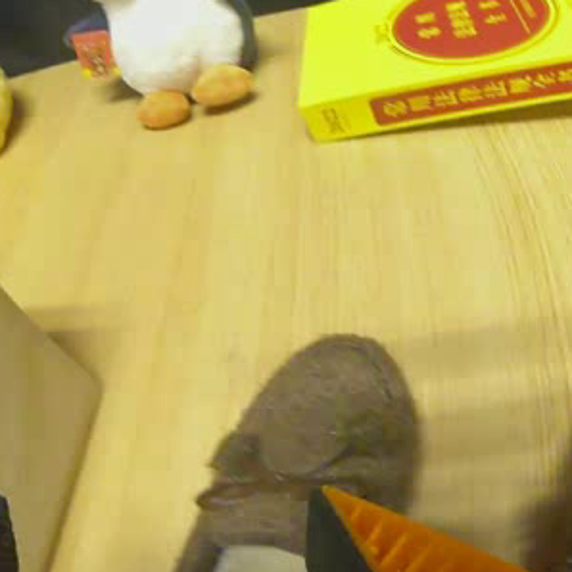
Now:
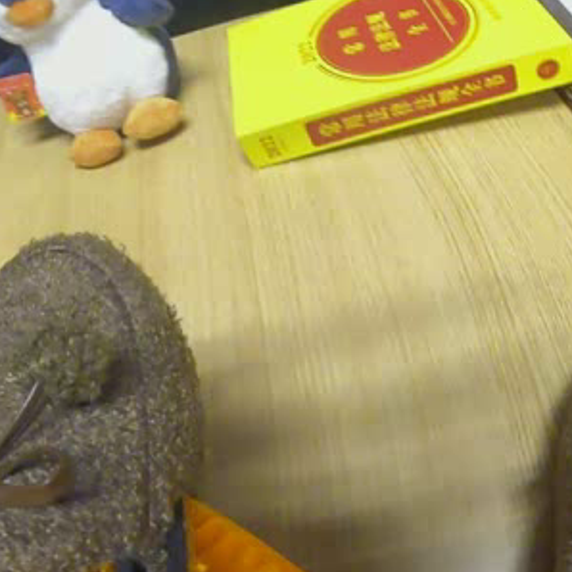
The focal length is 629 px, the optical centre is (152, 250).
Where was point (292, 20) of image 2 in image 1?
[372, 3]
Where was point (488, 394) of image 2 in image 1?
[517, 392]
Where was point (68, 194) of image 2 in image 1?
[130, 152]
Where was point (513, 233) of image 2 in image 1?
[570, 229]
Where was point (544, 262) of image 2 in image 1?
out of view
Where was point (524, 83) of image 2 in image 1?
out of view
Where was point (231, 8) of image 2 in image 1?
out of view
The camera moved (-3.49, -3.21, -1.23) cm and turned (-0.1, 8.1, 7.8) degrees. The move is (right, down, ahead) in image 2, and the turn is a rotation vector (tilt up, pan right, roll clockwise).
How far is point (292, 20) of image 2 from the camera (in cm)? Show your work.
Match in image 1: (372, 3)
Lens distortion: too large to triangulate
Depth: about 51.2 cm
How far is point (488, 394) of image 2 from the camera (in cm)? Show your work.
Match in image 1: (517, 392)
Lens distortion: too large to triangulate
Depth: about 30.3 cm
